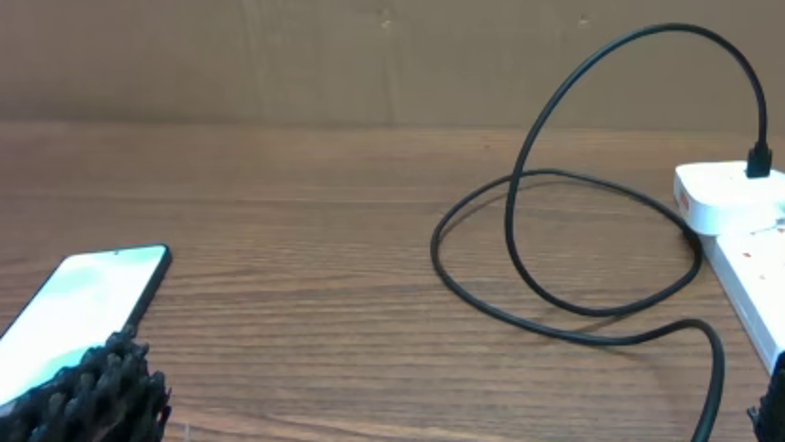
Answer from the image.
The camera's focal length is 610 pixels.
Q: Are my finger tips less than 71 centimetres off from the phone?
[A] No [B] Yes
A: B
